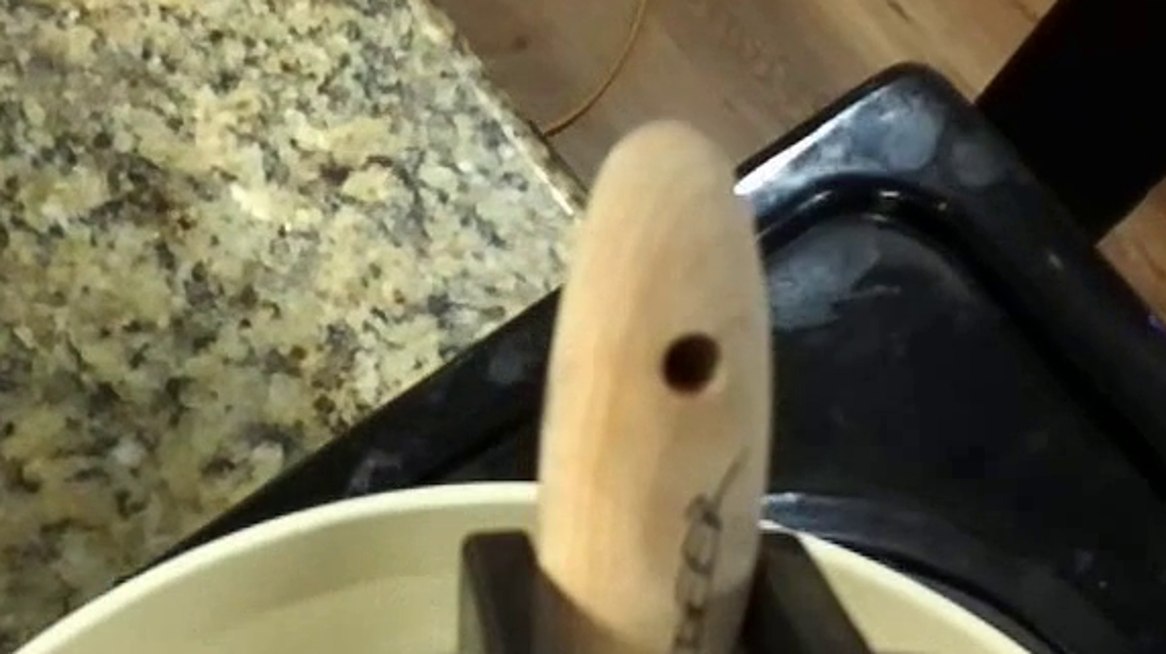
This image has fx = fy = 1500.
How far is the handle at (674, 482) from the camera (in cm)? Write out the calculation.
True span ≈ 2.2 cm
Endpoints: (541, 472), (761, 490)
Span in the image = √((761 − 541)² + (490 − 472)²) = 221 px
Depth = focal length × true span / span in the image = 1500 × 2.2 / 221 = 14.9 cm
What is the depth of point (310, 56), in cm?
42.2
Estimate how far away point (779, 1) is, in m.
1.39
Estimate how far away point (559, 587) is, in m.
0.15
